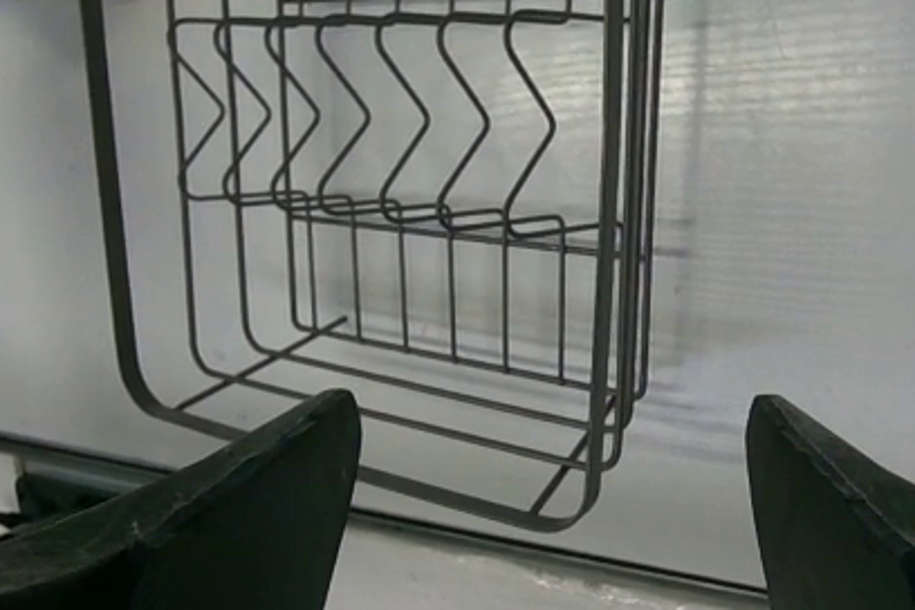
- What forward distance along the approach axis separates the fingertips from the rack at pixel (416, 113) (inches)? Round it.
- 10 in
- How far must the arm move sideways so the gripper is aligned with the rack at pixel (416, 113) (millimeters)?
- left by 78 mm
